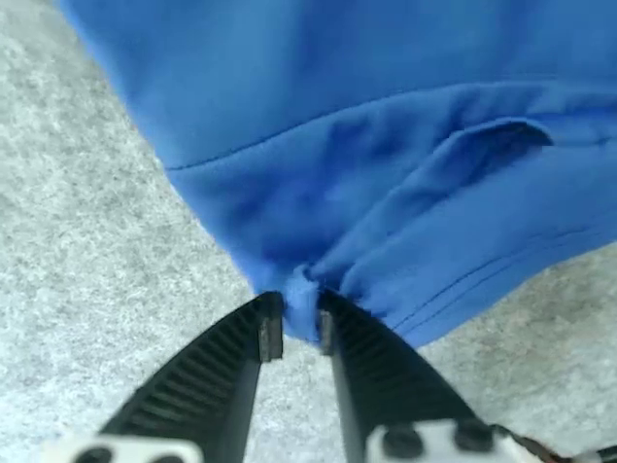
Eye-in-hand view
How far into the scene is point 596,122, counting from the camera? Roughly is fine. About 132 mm
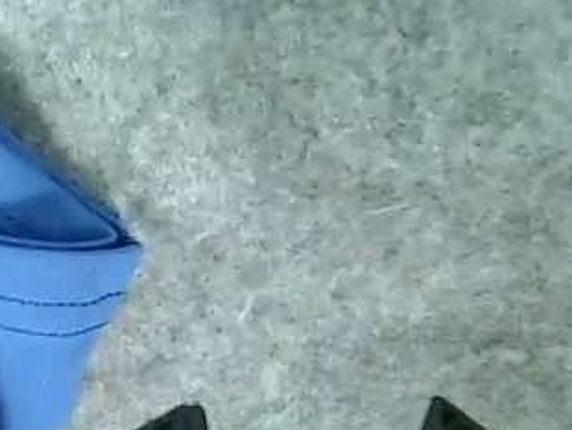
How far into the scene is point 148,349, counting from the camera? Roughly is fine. About 183 mm
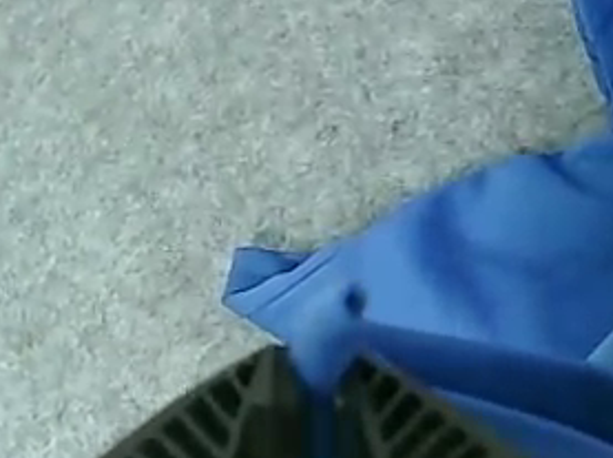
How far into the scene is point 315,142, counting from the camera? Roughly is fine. About 381 mm
